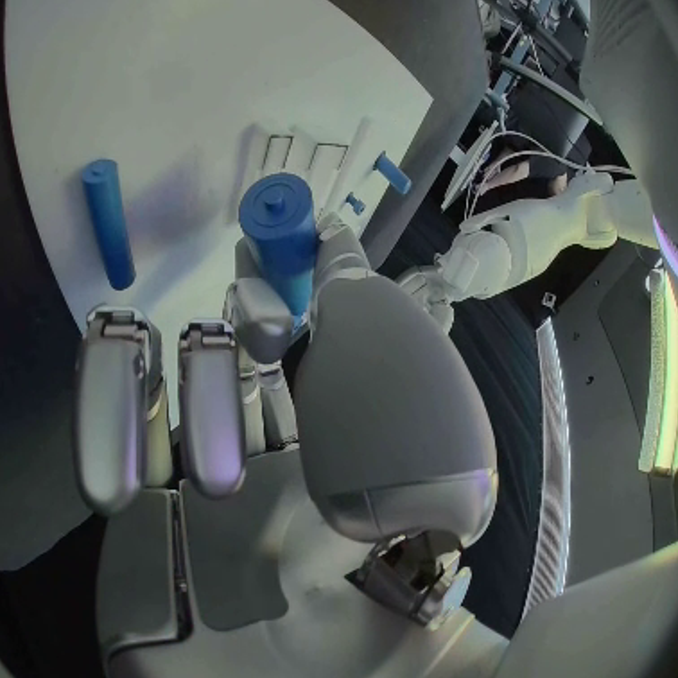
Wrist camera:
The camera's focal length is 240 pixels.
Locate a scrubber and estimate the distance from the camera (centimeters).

not visible

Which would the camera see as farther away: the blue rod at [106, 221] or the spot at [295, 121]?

spot at [295, 121]

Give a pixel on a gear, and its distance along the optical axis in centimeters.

no gear visible

